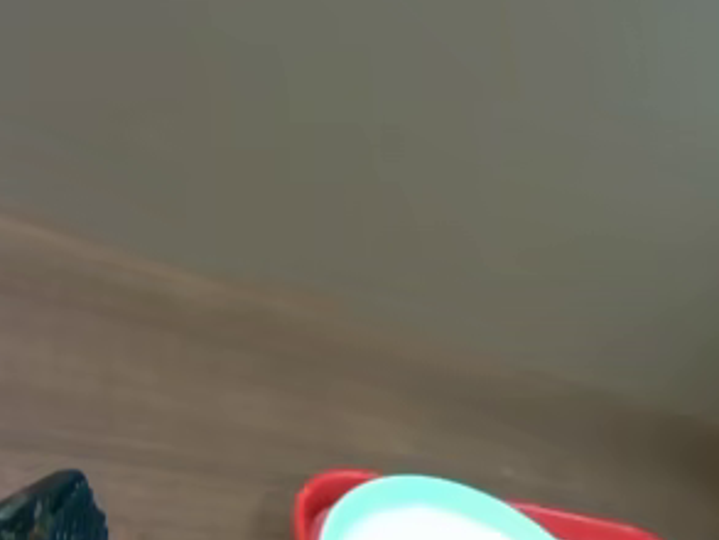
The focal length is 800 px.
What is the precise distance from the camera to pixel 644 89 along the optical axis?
63.7cm

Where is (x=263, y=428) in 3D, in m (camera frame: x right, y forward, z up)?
(-0.056, 0.509, -0.096)

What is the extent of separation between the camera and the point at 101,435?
0.448 m

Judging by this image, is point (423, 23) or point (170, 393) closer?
point (170, 393)

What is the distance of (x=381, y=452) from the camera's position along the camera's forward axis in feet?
1.762

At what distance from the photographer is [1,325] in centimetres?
49.5

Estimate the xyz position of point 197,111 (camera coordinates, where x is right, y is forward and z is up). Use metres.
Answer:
(-0.112, 0.587, 0.112)

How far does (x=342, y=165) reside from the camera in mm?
625

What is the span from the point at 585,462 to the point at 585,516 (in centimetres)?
10.9

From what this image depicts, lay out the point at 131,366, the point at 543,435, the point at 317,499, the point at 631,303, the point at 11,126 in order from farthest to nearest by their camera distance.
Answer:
the point at 631,303 → the point at 543,435 → the point at 11,126 → the point at 131,366 → the point at 317,499

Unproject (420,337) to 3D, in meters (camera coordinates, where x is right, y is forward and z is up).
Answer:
(0.057, 0.718, -0.060)

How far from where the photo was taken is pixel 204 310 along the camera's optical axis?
0.604 meters

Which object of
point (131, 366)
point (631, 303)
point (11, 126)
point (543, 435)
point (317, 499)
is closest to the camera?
point (317, 499)

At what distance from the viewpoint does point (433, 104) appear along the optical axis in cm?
61.3

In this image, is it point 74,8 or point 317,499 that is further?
point 74,8

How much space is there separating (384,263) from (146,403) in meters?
0.250

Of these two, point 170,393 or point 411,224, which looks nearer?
point 170,393

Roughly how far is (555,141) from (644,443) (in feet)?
0.996

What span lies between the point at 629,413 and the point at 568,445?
14.8 centimetres

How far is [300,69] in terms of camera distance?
0.583 meters

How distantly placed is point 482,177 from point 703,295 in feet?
0.936

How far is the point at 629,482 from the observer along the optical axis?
25.45 inches

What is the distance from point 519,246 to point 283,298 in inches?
8.07
